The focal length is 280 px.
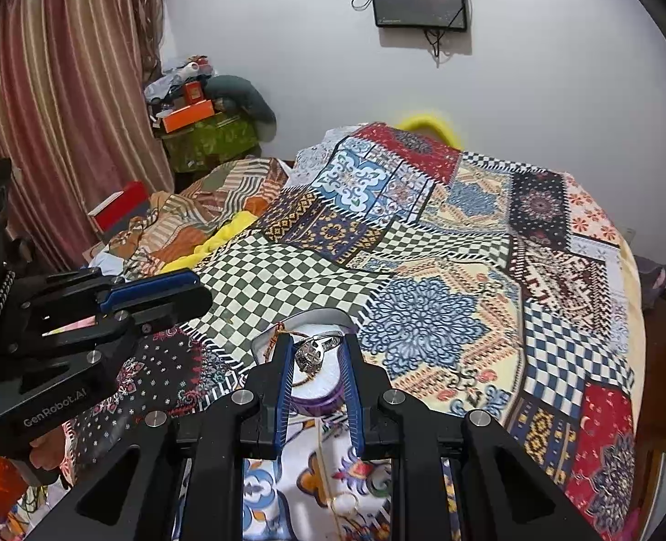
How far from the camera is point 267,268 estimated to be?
0.364 m

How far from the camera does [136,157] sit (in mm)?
1343

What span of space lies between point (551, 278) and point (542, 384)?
210 mm

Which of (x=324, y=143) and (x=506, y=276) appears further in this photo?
(x=324, y=143)

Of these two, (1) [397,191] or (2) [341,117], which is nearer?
(1) [397,191]

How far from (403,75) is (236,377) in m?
1.338

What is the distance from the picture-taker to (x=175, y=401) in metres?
0.231

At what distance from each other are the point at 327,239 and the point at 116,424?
397 mm

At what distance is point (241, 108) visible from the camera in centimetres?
136.9

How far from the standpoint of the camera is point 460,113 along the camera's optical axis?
1043 millimetres

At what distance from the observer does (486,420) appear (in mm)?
66

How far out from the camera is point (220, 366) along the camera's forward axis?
0.272 metres

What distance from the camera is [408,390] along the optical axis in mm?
219

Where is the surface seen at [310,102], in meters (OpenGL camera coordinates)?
(-0.109, 0.916, -1.349)

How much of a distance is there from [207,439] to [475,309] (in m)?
0.284

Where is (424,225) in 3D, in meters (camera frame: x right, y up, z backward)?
(0.161, 0.079, -0.476)

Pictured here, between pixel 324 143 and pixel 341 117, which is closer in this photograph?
pixel 324 143

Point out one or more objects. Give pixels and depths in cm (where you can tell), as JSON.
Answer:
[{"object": "striped curtain", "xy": [51, 122]}, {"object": "heart-shaped tin", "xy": [321, 401], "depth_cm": 20.6}, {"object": "gold ring", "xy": [344, 504]}, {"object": "patchwork bedspread", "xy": [450, 264], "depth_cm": 34.4}, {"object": "silver ring", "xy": [314, 350]}]
